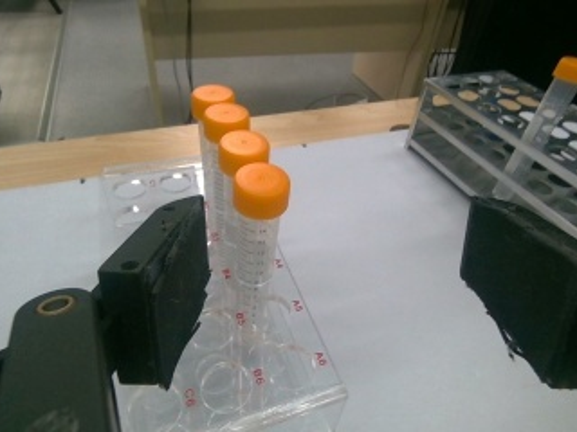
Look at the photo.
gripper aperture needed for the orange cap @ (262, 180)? I'd estimate 0.8 inches.
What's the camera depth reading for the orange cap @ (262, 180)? That's 5.5 inches.
